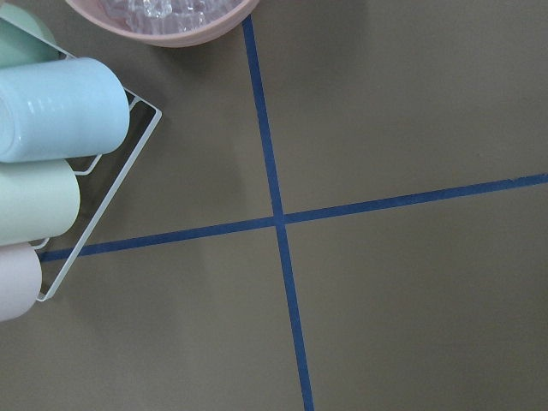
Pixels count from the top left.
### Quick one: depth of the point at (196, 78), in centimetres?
39.8 cm

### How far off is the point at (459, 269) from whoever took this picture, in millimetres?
403 mm

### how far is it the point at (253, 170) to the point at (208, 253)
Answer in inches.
3.8 in

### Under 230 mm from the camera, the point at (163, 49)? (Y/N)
N

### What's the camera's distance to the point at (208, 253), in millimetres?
408 mm

